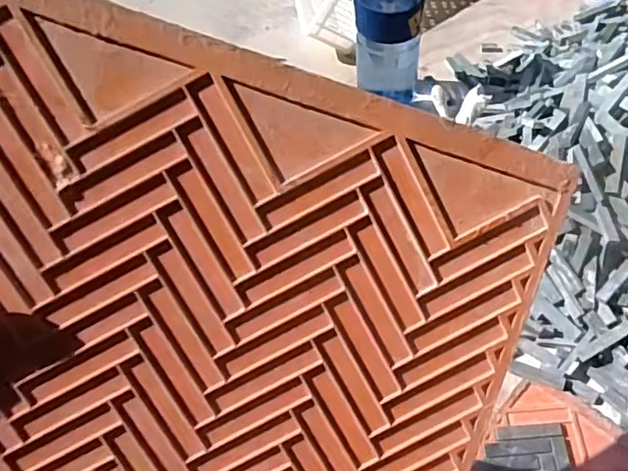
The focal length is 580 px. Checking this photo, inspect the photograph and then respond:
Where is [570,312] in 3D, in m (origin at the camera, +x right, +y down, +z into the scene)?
(0.274, 0.081, 0.578)

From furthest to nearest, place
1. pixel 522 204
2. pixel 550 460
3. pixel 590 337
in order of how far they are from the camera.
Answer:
pixel 590 337 → pixel 550 460 → pixel 522 204

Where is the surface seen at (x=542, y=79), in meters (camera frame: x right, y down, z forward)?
(0.311, -0.209, 0.772)

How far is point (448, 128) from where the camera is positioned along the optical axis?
11.52 inches

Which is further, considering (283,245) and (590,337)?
(590,337)

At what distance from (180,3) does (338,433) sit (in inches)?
66.23

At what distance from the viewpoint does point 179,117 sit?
0.299m

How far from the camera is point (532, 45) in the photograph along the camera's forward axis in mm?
875

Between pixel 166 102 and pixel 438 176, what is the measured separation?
0.138 metres

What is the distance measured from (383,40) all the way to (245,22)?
3.624 feet

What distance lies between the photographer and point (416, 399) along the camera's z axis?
0.312 m

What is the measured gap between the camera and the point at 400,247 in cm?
30.2

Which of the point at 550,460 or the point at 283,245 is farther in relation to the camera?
the point at 550,460

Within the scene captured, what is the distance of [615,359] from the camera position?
54.2cm

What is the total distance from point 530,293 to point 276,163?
15.0cm

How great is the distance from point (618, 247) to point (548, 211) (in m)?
0.367

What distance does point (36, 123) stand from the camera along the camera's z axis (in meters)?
0.298

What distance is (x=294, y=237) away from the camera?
30.8 centimetres

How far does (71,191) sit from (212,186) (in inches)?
2.64

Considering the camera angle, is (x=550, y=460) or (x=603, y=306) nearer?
(x=550, y=460)

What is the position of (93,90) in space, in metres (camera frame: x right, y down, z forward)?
(-0.102, -0.067, 0.299)

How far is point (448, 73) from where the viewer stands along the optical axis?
884 mm

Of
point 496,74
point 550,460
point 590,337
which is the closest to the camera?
point 550,460
